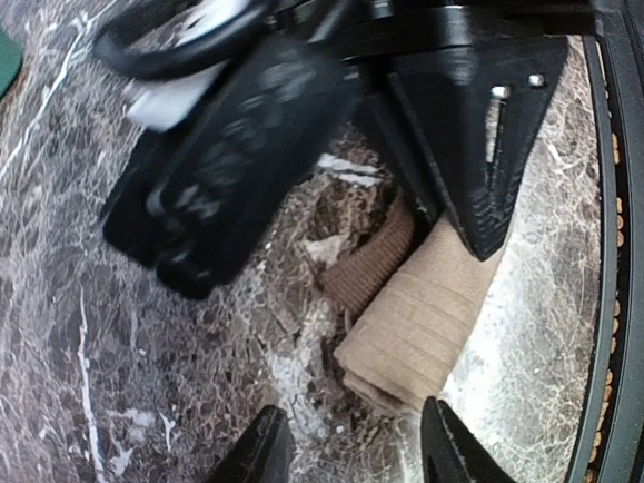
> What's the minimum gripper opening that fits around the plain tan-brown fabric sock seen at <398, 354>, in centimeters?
3.6 cm
